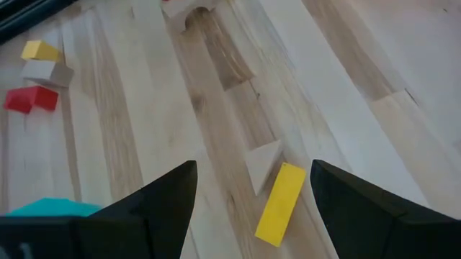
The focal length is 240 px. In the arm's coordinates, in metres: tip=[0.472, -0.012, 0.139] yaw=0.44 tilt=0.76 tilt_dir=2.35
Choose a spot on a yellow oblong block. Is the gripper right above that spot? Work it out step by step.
Yellow oblong block: pixel (280, 203)
Going straight down, the gripper lands at: (283, 194)
Gap right in the image ≈ -0.004 m
Gap up in the image ≈ -0.008 m
Image right, in the arm's axes = (cos(yaw), sin(yaw)) = (cos(0.44), sin(0.44)) = (0.905, 0.426)
Image up, in the arm's axes = (-sin(yaw), cos(yaw)) = (-0.426, 0.905)
Move = gap right × image right + gap up × image up = -0.004 × (0.905, 0.426) + (-0.008) × (-0.426, 0.905) = (0.000, -0.009) m
New position = tip + move = (0.472, -0.012) + (0.000, -0.009) = (0.472, -0.021) m
Length of the move = √(0.000² + (-0.009)²) = 0.009 m
Lined up (within 0.02 m)? 0.009 < 0.02, so yes
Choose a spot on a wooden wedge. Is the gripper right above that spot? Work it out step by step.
Wooden wedge: pixel (262, 165)
Going straight down, the gripper lands at: (283, 194)
Gap right in the image ≈ -0.017 m
Gap up in the image ≈ 0.026 m
Image right, in the arm's axes = (cos(yaw), sin(yaw)) = (cos(0.44), sin(0.44)) = (0.905, 0.426)
Image up, in the arm's axes = (-sin(yaw), cos(yaw)) = (-0.426, 0.905)
Move = gap right × image right + gap up × image up = -0.017 × (0.905, 0.426) + 0.026 × (-0.426, 0.905) = (-0.026, 0.016) m
New position = tip + move = (0.472, -0.012) + (-0.026, 0.016) = (0.446, 0.004) m
Length of the move = √((-0.026)² + 0.016²) = 0.031 m
Lined up (within 0.02 m)? 0.031 ≥ 0.02, so no
